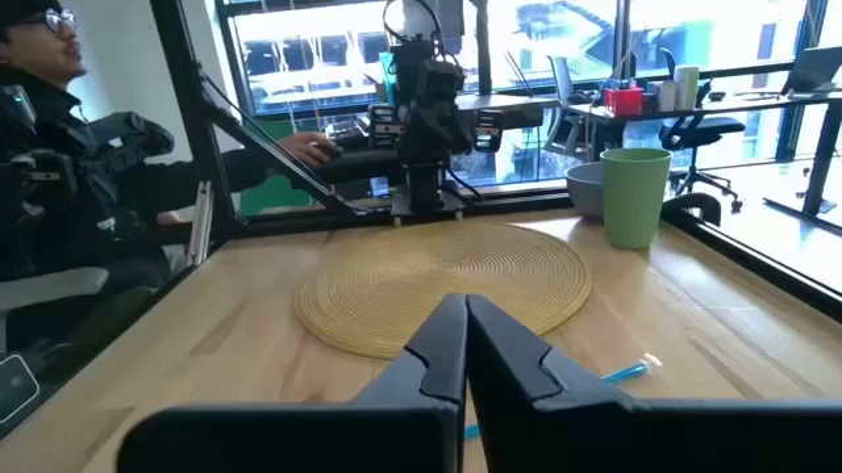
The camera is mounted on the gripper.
Q: If I flick the green cup sideways toward whichever left-or-right border of the image is farthest, does it go right or left?
A: left
Q: Gust hitting the green cup on its outward-facing side: would it move left or right in the photo?
A: left
